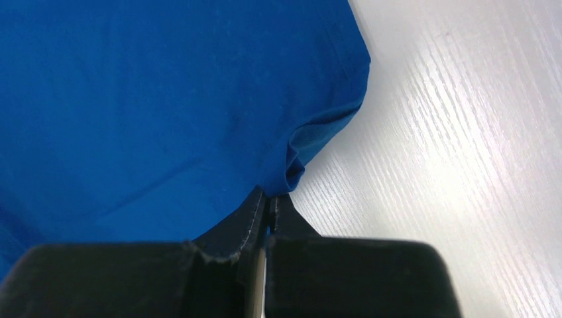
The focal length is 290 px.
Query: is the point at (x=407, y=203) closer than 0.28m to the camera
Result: yes
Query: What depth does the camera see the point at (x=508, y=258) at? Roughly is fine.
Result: 0.18m
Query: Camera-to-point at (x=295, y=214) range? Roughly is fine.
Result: 0.10m
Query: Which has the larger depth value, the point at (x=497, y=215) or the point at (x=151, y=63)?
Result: the point at (x=151, y=63)
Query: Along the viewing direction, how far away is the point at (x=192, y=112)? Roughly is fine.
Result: 0.22m
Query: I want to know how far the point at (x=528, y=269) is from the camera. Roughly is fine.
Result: 0.17m
